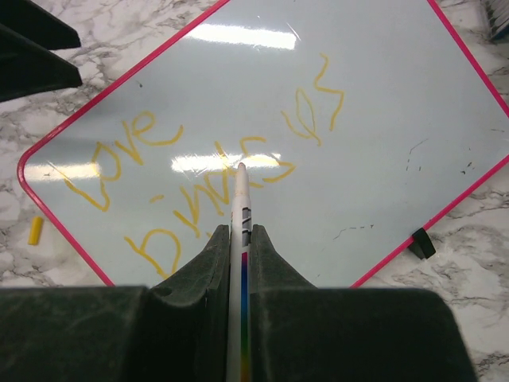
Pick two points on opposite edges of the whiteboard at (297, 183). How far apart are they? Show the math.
Physical size ~ 29.6 cm
Opposite edges: (180, 33), (368, 275)
Size in the image = sqrt((368 - 180)**2 + (275 - 33)**2) = 306 px
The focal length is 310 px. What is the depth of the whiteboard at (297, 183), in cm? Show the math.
Distance = focal length * physical size / size in the image = 310 * 29.6 / 306 = 30.0 cm
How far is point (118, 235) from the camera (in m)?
0.291
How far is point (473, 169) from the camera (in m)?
0.316
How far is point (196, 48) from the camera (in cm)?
29.0
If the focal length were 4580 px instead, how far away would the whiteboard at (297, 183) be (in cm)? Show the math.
Distance = focal length * physical size / size in the image = 4580 * 29.6 / 306 = 443.0 cm
